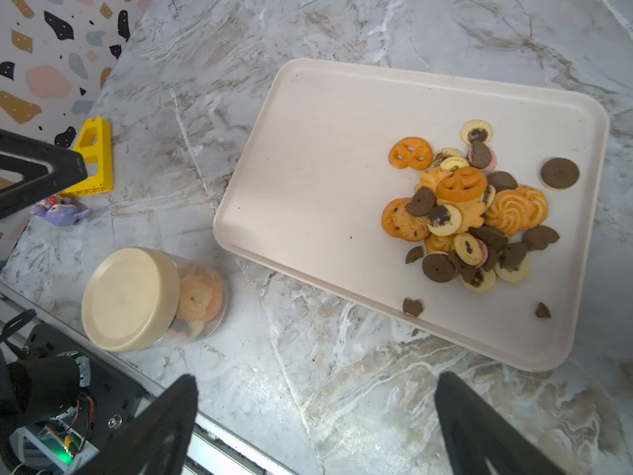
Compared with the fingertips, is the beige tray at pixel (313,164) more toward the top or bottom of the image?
top
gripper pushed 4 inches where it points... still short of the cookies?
yes
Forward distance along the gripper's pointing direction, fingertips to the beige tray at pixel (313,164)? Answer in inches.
10.8
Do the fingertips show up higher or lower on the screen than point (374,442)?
higher
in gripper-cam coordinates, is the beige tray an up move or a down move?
up
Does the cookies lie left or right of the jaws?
right
